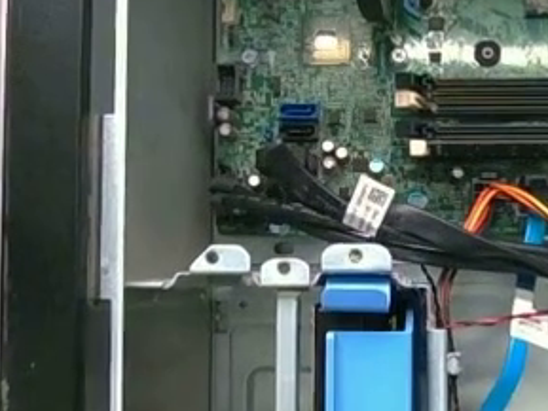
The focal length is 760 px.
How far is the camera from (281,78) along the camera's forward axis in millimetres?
340

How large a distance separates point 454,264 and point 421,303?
7.4cm

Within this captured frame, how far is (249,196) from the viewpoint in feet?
0.989

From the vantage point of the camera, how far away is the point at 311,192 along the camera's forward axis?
0.898ft

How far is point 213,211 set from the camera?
12.88 inches

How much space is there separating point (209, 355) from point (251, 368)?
0.065ft

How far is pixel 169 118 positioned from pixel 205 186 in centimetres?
7.3

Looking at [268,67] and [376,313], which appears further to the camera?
[268,67]

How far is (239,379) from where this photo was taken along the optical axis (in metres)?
0.346

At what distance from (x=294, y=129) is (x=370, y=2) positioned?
0.067 m

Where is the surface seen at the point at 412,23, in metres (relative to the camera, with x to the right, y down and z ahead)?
(0.061, -0.080, 0.331)

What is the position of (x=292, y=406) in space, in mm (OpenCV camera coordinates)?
(5, 51, 189)

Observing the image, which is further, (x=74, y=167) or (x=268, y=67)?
(x=268, y=67)

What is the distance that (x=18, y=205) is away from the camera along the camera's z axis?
187 mm

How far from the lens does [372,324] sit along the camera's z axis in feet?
0.616

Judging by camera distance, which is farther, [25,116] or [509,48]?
[509,48]

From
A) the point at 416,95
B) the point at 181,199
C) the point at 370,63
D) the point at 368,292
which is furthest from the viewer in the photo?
the point at 370,63

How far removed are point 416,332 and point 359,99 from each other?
0.536 ft

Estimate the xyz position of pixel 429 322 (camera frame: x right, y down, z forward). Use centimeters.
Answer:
(4.1, 3.1, 19.6)

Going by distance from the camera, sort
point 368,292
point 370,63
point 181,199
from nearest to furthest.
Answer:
point 368,292 → point 181,199 → point 370,63

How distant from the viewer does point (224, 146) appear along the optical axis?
0.340 metres

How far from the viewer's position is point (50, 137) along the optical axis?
18.7cm

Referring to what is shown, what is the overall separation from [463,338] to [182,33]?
17.5 cm
